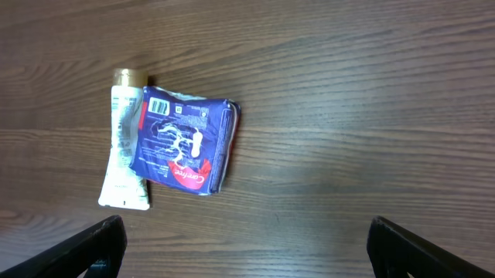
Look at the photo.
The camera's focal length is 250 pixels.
Question: Moving sideways at a steady speed, the barcode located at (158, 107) would exit the picture quickest by heading which way, left or right?
Answer: left

Question: If you stood in front of the camera facing into its lens, which hand would be on the side of the barcode: left or right?
Answer: right

